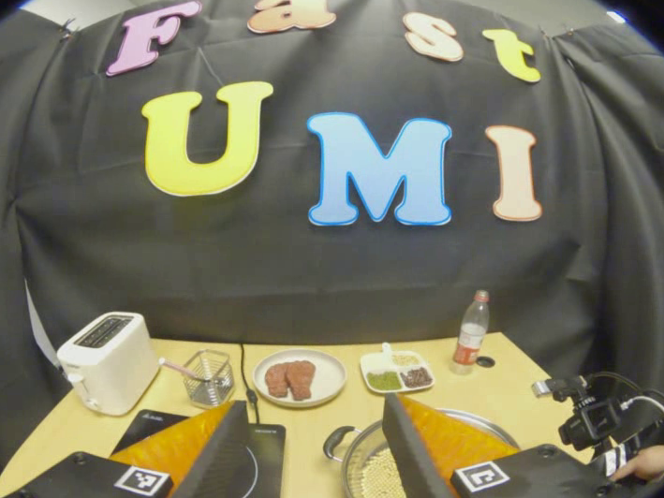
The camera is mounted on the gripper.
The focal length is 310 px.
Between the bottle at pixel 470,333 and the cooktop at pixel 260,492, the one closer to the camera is the cooktop.
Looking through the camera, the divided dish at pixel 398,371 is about 0.66 meters away.
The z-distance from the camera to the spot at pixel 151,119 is 0.60 meters.
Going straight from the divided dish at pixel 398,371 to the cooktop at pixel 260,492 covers 0.46 meters.
